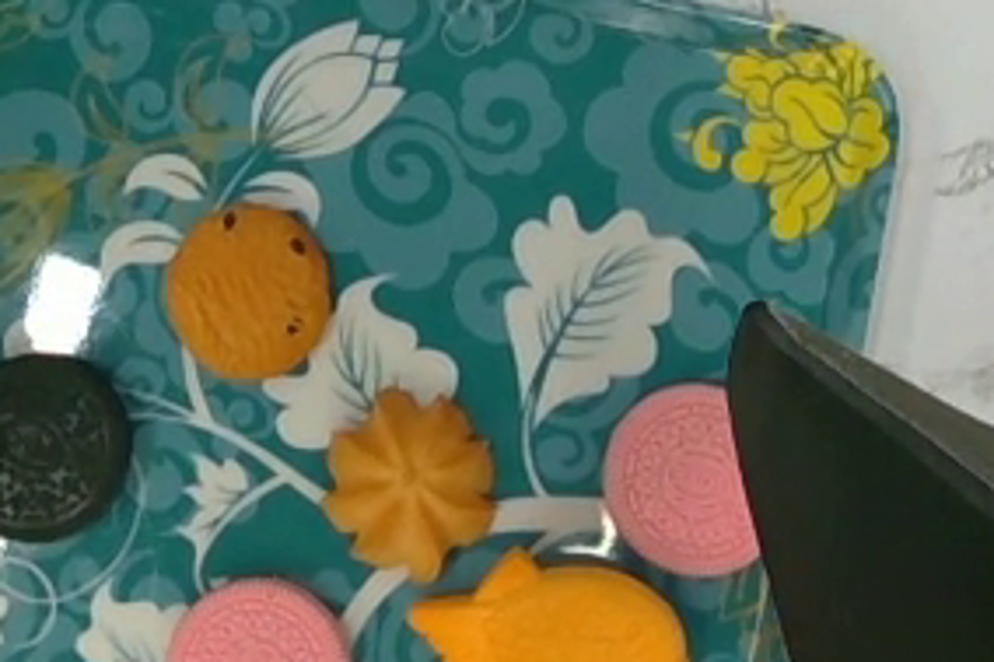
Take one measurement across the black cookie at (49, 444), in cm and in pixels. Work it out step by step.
Actual size ≈ 4.4 cm
Opposite edges: (32, 539), (65, 357)
Size in pixels = √((65 - 32)² + (539 - 357)²) = 185 px
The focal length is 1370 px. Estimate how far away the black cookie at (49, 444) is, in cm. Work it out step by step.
Distance = focal length · actual size / size in pixels = 1370 · 4.4 / 185 = 32.6 cm
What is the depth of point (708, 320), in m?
0.335
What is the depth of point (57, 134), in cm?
35.6
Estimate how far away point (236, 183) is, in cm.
35.0
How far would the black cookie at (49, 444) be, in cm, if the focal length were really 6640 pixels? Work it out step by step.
Distance = focal length · actual size / size in pixels = 6640 · 4.4 / 185 = 157.9 cm
